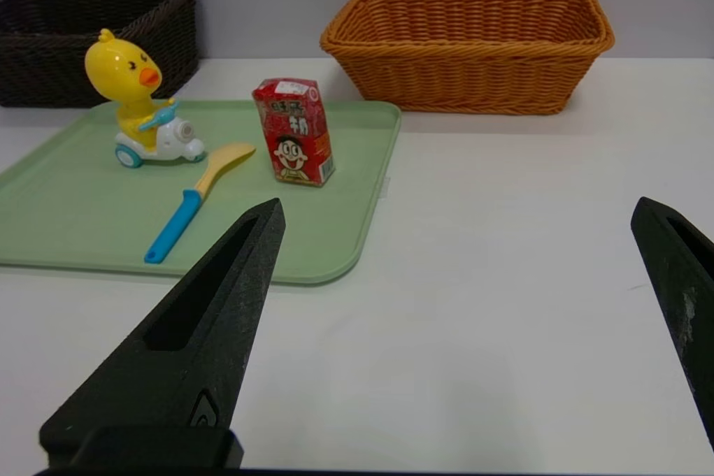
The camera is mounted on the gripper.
[INFO] the carton len (centimetres): 9.3
[INFO] the tray depth value (centimetres): 41.1
